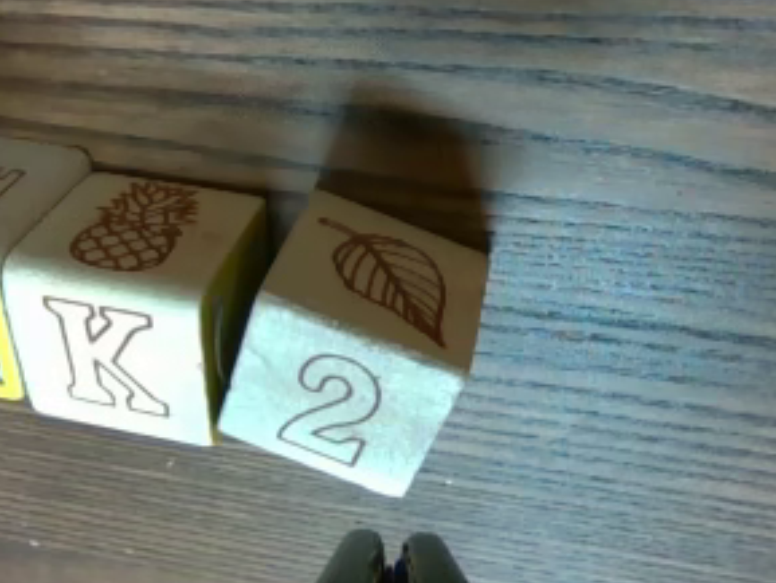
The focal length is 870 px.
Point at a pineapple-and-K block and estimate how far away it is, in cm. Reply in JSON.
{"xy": [135, 267], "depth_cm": 12.2}
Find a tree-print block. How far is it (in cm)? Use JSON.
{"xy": [361, 331], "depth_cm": 11.5}
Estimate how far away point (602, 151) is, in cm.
12.5
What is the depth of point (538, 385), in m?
0.15
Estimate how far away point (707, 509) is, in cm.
16.1
